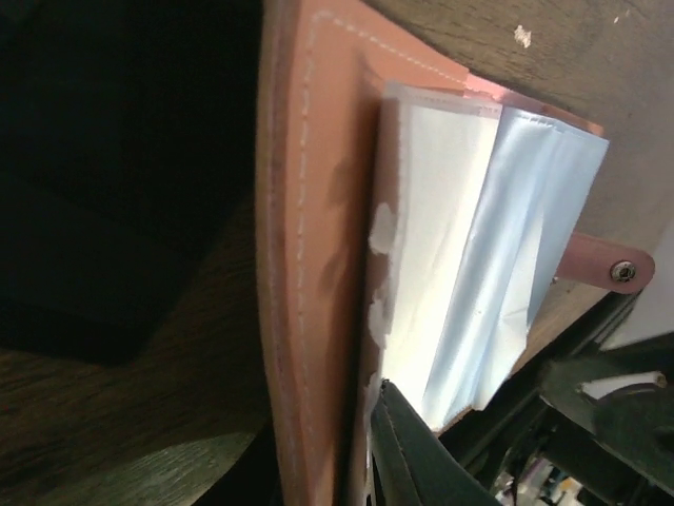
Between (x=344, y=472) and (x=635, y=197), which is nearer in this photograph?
(x=344, y=472)

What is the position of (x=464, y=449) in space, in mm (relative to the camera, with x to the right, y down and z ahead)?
(71, 110, 234)

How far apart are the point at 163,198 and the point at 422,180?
0.045 metres

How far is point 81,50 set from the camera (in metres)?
0.041

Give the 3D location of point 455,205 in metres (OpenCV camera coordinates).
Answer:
(0.025, -0.011, 0.091)

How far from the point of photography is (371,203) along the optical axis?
67 mm

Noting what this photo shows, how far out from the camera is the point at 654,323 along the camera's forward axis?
1.756 ft

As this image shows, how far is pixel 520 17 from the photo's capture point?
0.310 ft

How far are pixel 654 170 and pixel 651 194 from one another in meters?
0.034

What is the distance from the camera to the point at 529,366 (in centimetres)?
27.0

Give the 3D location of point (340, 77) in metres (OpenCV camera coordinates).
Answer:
(0.000, -0.024, 0.054)

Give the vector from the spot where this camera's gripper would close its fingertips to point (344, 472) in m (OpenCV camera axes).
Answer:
(0.000, 0.006, -0.017)

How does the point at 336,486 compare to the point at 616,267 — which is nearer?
the point at 336,486

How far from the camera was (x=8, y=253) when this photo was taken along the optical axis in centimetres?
4.4

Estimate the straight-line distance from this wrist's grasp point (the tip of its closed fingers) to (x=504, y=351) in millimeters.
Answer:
77

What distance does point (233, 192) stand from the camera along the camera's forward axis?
61mm

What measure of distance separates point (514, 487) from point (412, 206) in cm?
33.9

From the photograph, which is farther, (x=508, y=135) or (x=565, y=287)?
(x=565, y=287)

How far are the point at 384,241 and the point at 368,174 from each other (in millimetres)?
11

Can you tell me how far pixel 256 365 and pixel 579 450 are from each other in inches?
12.40

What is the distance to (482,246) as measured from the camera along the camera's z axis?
0.110 metres

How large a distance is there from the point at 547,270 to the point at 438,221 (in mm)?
78

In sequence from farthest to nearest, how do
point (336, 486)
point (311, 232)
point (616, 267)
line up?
1. point (616, 267)
2. point (336, 486)
3. point (311, 232)

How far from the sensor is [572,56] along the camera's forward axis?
121mm

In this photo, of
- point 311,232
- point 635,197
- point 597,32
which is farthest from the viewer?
point 635,197

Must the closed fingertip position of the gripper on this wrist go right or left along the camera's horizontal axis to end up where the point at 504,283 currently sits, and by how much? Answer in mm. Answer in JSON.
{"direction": "right", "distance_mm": 50}

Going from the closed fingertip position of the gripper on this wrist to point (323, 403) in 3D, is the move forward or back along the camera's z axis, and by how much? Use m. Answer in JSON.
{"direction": "back", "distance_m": 0.030}
